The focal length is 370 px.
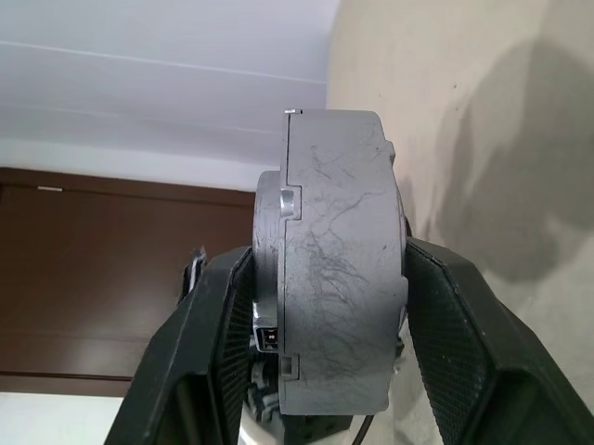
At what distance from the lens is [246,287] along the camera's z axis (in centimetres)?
8.8

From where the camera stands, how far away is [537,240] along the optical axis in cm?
14.3

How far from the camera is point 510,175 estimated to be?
163 mm

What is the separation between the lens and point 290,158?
10.1 centimetres

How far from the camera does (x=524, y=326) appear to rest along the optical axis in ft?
0.214

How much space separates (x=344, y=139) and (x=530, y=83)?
106mm

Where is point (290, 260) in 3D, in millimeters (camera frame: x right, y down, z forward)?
(0, 9, 86)

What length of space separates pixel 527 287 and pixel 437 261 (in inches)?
3.66

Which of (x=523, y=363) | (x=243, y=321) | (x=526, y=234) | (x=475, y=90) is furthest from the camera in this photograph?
(x=475, y=90)

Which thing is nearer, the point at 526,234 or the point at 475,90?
the point at 526,234

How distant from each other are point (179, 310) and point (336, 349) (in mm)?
40

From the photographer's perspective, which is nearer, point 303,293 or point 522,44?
point 303,293

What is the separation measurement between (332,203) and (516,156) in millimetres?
116

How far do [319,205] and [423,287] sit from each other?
3.1 cm

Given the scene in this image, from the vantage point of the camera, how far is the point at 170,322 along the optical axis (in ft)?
0.230

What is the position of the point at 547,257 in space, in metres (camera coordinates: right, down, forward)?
(0.097, 0.014, 0.137)

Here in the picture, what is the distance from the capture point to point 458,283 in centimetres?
7.2

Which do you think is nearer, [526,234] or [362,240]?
[362,240]

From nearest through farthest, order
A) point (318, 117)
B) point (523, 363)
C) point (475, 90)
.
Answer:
point (523, 363), point (318, 117), point (475, 90)

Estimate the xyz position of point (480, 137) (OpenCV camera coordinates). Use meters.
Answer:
(0.098, -0.044, 0.190)

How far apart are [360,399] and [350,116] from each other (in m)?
0.083

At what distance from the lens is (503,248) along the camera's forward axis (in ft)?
0.534

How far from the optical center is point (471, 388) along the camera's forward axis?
0.212ft
